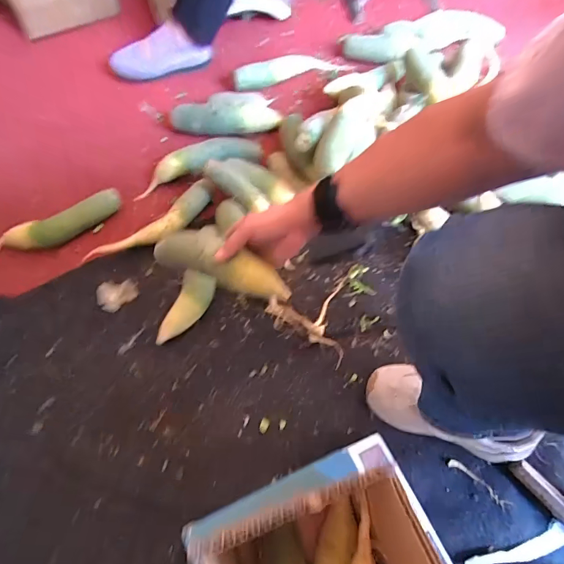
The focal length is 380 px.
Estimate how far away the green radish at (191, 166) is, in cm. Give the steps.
Opposite edges: (136, 196), (261, 156)
Physical size ≈ 27.2 cm
Size in pixels = √((261 − 136)² + (196 − 156)²) = 131 px
Depth = focal length × physical size ÷ size in pixels = 380 × 27.2 ÷ 131 = 78.9 cm
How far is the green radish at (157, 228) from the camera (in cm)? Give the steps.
Opposite edges: (83, 261), (207, 180)
Physical size ≈ 28.5 cm
Size in pixels = √((207 − 83)² + (261 − 180)²) = 148 px
Depth = focal length × physical size ÷ size in pixels = 380 × 28.5 ÷ 148 = 73.2 cm
